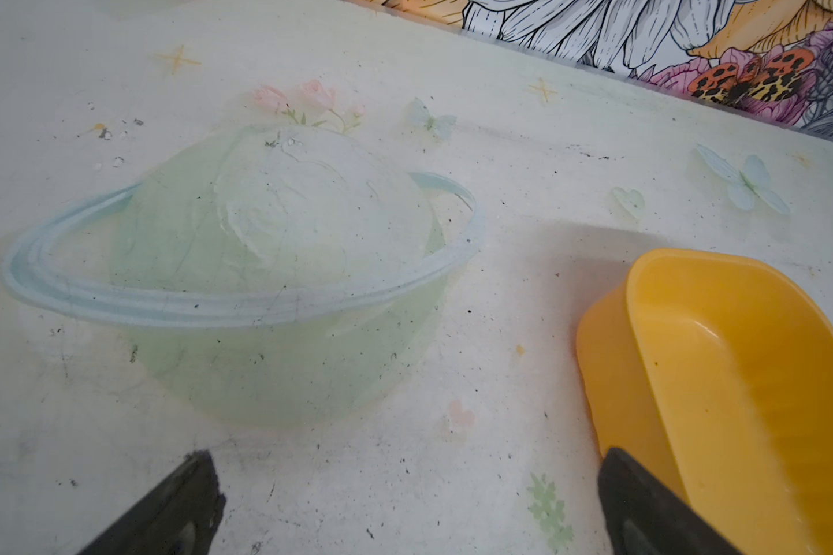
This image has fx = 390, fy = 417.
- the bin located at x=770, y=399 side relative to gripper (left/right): right
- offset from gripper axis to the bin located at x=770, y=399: 25.9 cm to the right, then 12.3 cm down
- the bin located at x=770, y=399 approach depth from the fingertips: 14.0 cm
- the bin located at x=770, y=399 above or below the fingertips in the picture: above
